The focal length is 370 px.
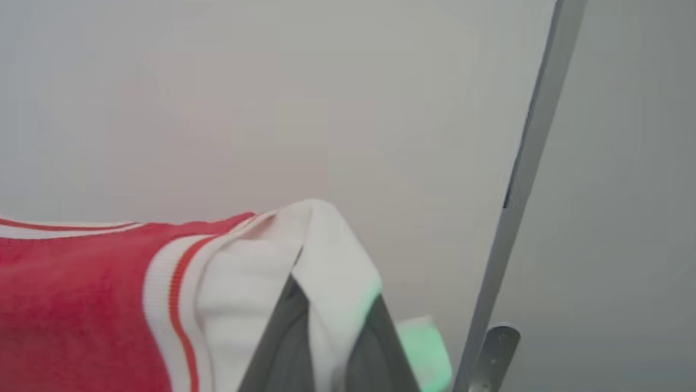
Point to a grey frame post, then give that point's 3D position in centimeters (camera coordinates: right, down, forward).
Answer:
[525, 171], at (16.9, -2.4, 36.8)

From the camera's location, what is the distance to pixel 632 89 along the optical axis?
0.326 m

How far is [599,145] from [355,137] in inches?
8.85

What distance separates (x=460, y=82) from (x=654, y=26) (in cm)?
16.1

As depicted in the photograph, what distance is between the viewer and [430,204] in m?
0.386

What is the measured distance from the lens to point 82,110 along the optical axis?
0.358 metres

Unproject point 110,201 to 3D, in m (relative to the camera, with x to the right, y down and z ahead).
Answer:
(-0.271, 0.007, 0.412)

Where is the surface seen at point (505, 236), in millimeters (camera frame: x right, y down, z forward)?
(168, 43, 414)

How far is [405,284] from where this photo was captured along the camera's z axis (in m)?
0.444

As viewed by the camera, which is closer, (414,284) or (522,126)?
(522,126)

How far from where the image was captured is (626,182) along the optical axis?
369mm

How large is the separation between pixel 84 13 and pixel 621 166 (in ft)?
1.690

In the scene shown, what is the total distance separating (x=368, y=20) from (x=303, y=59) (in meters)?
0.064

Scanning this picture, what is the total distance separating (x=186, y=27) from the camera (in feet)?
1.026

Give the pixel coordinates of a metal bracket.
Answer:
(487, 368)

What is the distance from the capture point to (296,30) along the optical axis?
310mm

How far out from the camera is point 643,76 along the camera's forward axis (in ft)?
1.050
